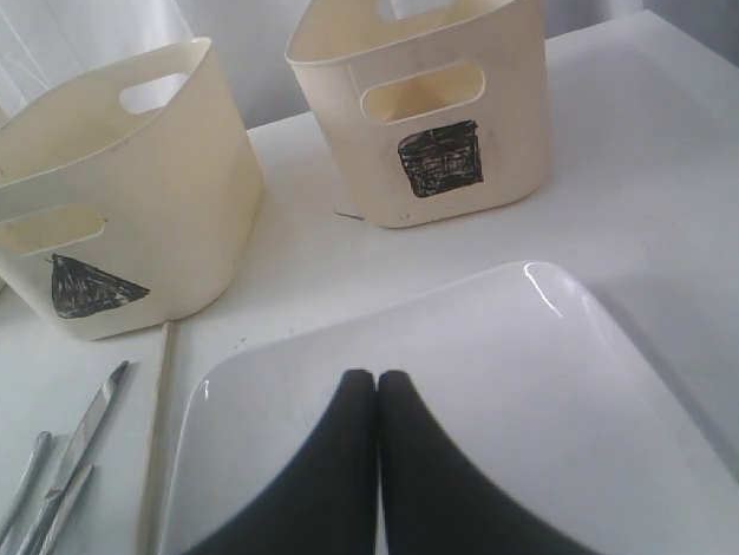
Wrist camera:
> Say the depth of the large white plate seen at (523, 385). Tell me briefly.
It's about 11.2 inches away.
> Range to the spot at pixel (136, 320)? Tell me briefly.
Estimated at 16.5 inches.
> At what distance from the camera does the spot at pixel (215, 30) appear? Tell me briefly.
24.1 inches.
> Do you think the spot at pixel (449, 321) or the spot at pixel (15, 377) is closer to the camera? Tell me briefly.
The spot at pixel (449, 321) is closer.
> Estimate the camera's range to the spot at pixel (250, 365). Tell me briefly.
13.8 inches from the camera.
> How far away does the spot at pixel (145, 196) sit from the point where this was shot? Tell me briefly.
Around 14.1 inches.
